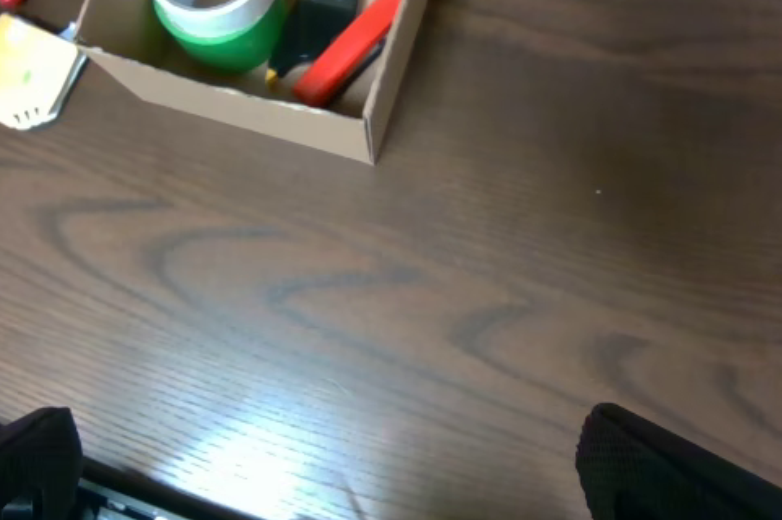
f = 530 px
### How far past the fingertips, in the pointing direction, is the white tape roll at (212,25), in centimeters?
Approx. 27.5 centimeters

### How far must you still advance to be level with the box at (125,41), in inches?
Approx. 12.5 inches

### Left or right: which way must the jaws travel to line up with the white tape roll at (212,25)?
Left

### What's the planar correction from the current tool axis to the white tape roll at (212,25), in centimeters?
Left: 7.1 centimeters; up: 6.5 centimeters

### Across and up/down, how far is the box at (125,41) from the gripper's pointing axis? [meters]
Left: 0.140 meters; up: 0.054 meters

